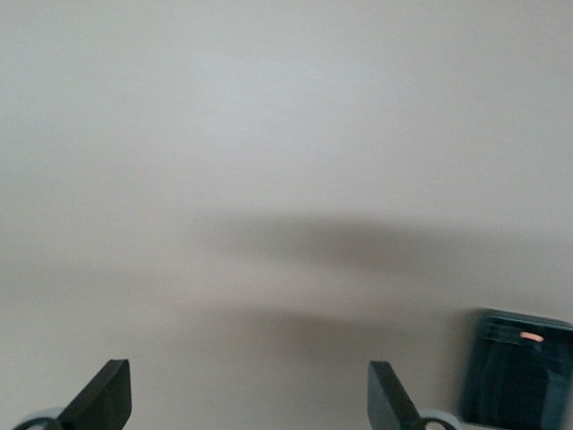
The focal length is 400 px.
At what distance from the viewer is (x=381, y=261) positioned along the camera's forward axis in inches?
11.37

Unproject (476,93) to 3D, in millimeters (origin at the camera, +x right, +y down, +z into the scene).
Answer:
(125, -80, 267)

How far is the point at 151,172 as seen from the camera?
293 millimetres

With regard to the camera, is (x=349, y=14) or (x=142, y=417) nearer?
(x=349, y=14)

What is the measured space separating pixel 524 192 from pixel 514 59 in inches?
3.42

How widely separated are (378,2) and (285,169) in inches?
4.89

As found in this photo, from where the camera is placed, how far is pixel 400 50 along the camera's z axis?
266mm

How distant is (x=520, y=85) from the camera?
0.865ft

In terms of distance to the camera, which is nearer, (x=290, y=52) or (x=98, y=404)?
(x=98, y=404)

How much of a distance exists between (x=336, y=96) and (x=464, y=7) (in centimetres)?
9.6

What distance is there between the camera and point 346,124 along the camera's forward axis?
276mm

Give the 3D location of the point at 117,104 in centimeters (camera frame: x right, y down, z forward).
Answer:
(-12.2, -8.0, 28.7)

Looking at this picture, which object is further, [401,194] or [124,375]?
[401,194]

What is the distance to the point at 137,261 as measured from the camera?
30.4 cm

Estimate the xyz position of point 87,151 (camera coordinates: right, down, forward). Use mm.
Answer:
(-148, -48, 294)

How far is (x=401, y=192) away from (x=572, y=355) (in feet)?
0.51

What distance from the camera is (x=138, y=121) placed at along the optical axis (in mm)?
287

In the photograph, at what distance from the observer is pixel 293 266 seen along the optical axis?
294 mm

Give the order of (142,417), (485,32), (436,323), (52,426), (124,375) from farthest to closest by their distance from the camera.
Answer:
(142,417) → (436,323) → (485,32) → (124,375) → (52,426)

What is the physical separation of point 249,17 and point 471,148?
173 mm

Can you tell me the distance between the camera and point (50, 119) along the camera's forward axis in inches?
11.52

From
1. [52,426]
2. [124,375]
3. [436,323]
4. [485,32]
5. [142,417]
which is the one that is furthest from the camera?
[142,417]

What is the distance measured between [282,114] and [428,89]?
98 millimetres
